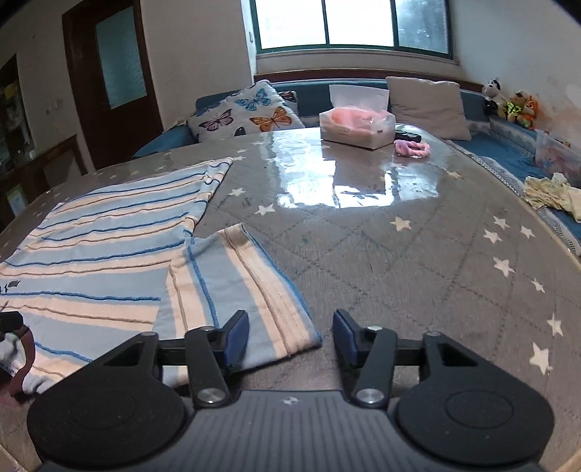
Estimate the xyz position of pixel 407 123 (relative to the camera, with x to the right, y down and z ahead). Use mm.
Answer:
(806, -879, 1579)

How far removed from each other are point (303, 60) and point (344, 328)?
8.382ft

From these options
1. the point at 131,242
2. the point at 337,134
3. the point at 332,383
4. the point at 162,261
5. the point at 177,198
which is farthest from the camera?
the point at 337,134

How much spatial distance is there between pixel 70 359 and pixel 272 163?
37.8 centimetres

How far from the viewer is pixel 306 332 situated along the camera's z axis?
6.25 inches

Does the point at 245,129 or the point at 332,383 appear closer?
the point at 332,383

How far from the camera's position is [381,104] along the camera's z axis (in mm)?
408

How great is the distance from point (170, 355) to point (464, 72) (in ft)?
10.263

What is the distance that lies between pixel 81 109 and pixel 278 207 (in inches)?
103.18

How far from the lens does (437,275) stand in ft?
0.628

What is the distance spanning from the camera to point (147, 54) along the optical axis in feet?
4.817

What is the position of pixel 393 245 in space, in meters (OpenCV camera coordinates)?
(0.091, -0.005, 0.226)

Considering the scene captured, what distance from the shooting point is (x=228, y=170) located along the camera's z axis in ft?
1.349

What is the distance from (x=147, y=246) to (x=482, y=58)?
2870mm

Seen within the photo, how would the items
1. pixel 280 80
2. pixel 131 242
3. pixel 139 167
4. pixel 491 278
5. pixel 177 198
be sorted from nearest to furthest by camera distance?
pixel 491 278, pixel 131 242, pixel 177 198, pixel 139 167, pixel 280 80

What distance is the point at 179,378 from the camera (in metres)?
0.125

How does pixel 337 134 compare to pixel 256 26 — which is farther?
pixel 256 26

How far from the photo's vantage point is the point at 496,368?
0.179 feet

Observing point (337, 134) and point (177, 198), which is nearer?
point (177, 198)

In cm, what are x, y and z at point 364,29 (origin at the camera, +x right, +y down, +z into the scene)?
(73.3, -218.0, 190.5)

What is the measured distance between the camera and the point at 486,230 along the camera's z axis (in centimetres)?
22.7

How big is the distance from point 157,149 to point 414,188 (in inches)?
52.32

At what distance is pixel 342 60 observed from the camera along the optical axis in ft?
6.474
